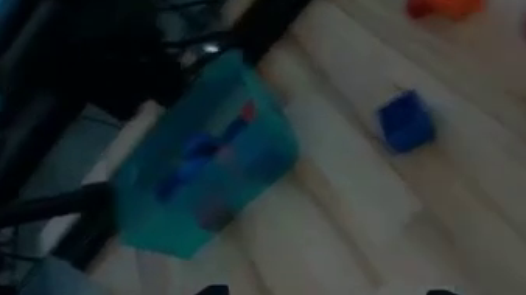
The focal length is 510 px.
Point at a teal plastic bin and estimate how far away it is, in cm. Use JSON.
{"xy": [212, 129], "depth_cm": 53.8}
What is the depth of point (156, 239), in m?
0.47
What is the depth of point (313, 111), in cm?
46.9
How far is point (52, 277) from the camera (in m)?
0.58
